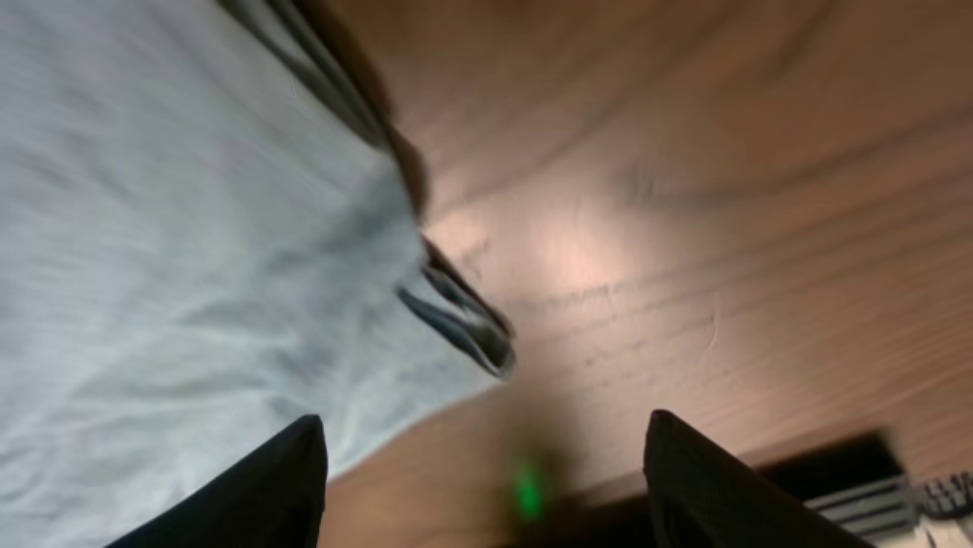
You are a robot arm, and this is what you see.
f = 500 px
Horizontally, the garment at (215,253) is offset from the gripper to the left.
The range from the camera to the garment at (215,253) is 174 mm.
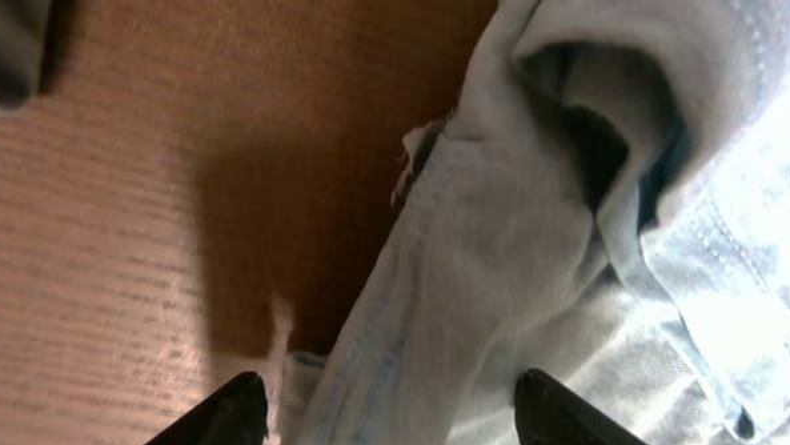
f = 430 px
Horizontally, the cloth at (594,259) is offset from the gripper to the right.
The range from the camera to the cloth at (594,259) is 95 mm.
